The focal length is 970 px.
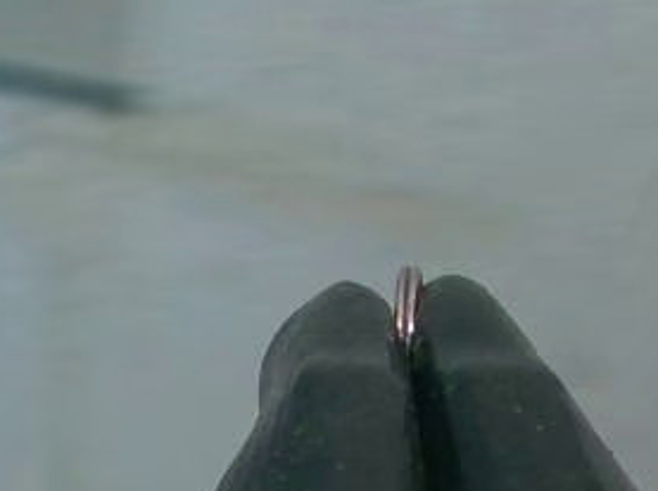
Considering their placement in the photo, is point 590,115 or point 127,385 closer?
point 590,115

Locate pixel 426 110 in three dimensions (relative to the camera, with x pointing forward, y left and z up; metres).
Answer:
(0.293, -0.029, 0.040)

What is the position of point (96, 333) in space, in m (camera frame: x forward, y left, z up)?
(0.357, 0.087, -0.033)

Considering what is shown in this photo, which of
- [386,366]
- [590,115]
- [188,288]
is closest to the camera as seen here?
[386,366]

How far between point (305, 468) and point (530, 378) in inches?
0.80

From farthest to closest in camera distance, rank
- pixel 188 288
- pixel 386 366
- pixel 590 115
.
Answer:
pixel 188 288
pixel 590 115
pixel 386 366

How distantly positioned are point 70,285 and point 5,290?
0.092ft

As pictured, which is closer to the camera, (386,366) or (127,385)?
(386,366)

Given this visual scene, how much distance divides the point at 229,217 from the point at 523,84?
0.105 m

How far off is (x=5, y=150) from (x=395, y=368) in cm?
28.7

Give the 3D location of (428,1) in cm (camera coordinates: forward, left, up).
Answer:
(28.0, -2.8, 7.0)

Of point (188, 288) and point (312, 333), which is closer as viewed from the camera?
point (312, 333)

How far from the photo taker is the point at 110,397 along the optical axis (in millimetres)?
366

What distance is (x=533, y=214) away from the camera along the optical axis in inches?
11.67

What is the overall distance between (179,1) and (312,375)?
0.792 feet

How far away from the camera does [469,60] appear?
284 millimetres

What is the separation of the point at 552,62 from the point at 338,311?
0.207 metres

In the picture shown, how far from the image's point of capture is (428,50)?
28.6 cm

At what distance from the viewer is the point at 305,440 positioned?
0.223 ft

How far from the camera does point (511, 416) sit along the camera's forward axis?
71 mm

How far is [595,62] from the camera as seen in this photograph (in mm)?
275

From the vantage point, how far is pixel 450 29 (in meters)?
0.282

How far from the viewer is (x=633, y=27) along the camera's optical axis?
0.269 m
